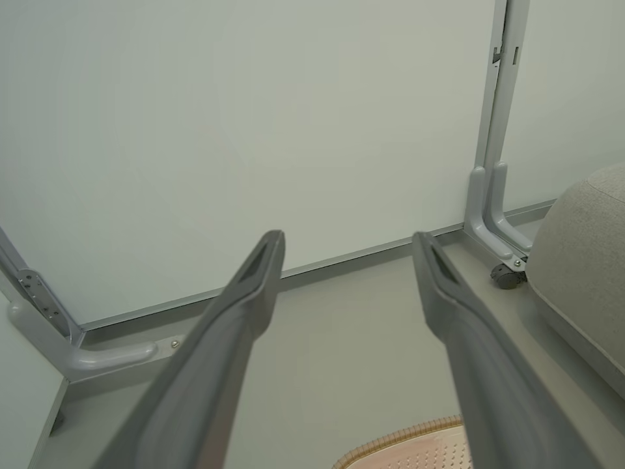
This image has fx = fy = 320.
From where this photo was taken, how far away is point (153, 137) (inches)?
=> 21.4
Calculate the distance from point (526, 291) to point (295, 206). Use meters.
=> 0.566
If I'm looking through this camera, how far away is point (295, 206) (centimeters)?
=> 67.7
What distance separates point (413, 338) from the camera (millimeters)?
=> 644
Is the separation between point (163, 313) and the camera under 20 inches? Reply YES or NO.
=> NO
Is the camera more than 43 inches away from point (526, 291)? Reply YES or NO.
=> NO
